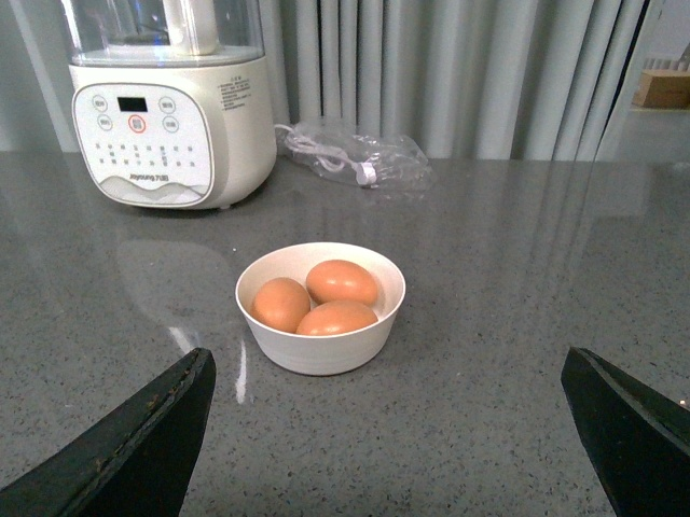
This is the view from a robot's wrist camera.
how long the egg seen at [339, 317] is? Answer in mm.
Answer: About 50 mm.
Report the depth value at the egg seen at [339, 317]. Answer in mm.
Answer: Looks like 278 mm.
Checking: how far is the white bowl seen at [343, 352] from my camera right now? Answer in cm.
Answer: Its depth is about 27.1 cm.
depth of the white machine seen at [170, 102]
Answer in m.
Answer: Close to 0.427 m.
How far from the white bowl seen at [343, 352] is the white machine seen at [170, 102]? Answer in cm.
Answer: roughly 31.9 cm
